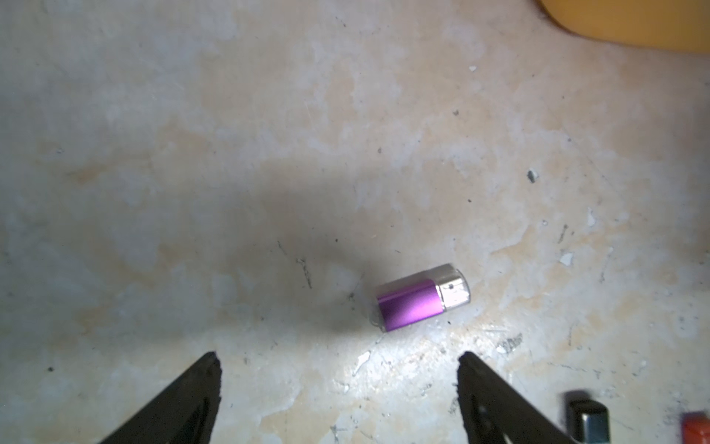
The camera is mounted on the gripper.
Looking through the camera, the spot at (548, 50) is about 13 cm away.
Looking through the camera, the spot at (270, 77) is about 13 cm away.
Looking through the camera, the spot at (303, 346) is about 13 cm away.
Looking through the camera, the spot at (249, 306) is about 13 cm away.
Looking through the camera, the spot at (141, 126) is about 13 cm away.
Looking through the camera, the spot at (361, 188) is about 13 cm away.
